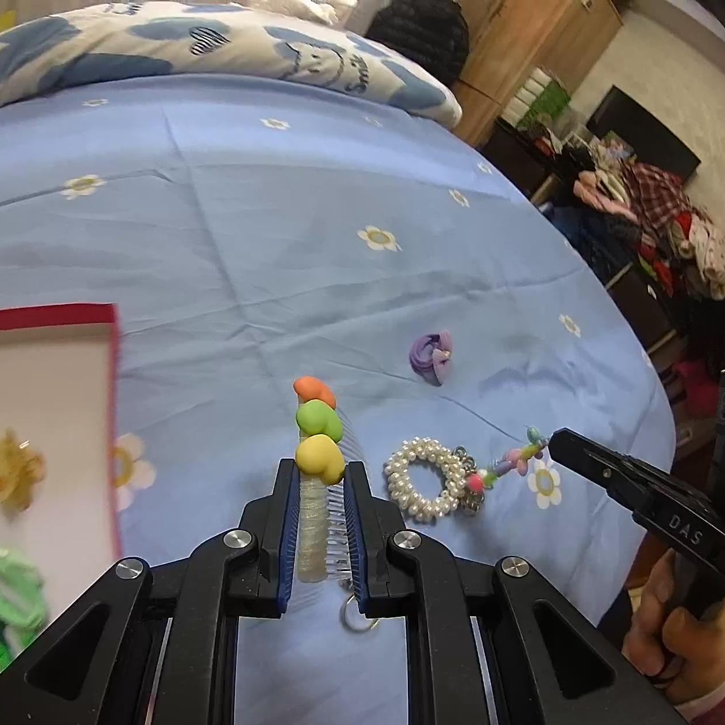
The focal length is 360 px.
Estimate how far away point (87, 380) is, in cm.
18.8
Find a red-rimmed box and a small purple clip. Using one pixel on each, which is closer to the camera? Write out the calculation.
Red-rimmed box: pixel (36, 372), depth ~ 17.6 cm
Small purple clip: pixel (431, 351), depth ~ 29.5 cm
Comparison: 17.6 < 29.5
Closer: red-rimmed box
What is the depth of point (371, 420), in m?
0.25
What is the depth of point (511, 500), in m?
0.24
